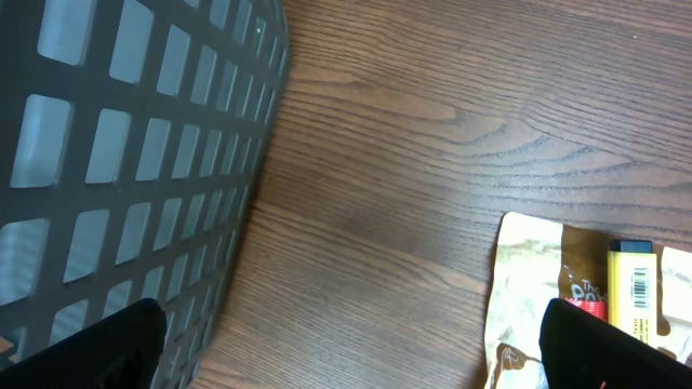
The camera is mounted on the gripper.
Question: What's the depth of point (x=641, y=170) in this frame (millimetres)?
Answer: Estimated at 254 mm.

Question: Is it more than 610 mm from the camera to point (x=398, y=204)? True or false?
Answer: False.

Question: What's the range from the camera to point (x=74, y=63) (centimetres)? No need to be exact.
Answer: It's roughly 9 cm from the lens.

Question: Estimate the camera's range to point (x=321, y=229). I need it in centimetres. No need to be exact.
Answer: I'd say 30 cm.

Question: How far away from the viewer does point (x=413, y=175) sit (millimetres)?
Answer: Close to 283 mm.

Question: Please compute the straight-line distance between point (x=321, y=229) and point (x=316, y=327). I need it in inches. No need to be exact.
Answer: Somewhere around 3 in.

